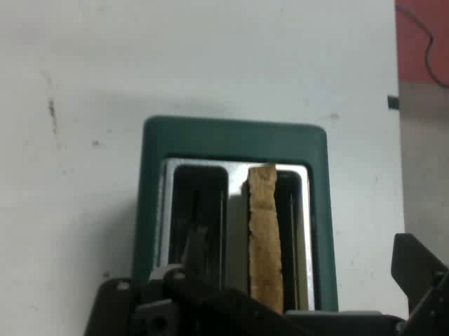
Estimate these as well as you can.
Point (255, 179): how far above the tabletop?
7.8in
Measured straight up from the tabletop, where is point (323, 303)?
6.2in
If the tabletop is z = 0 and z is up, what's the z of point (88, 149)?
0.0in
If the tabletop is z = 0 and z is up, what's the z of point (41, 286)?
0.0in
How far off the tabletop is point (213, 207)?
4.0in
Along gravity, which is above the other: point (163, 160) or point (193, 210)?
point (163, 160)
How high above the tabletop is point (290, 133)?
6.3in
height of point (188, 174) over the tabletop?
5.7in
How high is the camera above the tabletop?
16.2in
